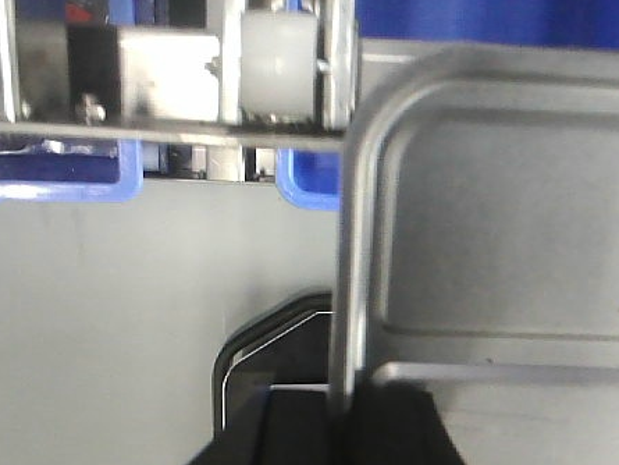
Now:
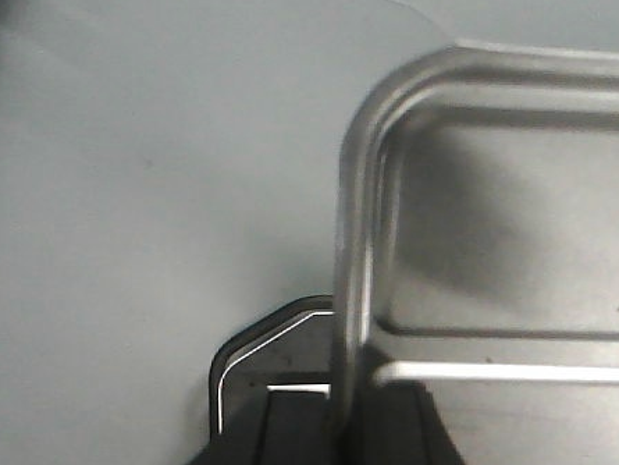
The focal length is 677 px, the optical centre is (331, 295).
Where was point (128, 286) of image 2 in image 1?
[130, 286]
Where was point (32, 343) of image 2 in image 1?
[32, 344]
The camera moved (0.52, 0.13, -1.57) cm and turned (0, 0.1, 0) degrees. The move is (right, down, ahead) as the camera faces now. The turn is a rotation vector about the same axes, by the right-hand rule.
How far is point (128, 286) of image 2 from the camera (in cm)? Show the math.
In image 1: (130, 286)
Lens distortion: small
With the camera's turn undone = (130, 286) rotated by (0, -0.1, 0) degrees = (129, 286)
Parallax in x = 129 - 128 = 1 px, too small to triangulate
Depth by eye: about 92.6 cm
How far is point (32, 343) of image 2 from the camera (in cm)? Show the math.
In image 1: (32, 344)
Lens distortion: small
With the camera's turn undone = (32, 344) rotated by (0, -0.1, 0) degrees = (31, 344)
Parallax in x = 31 - 32 = -1 px, too small to triangulate
Depth by eye: about 92.3 cm
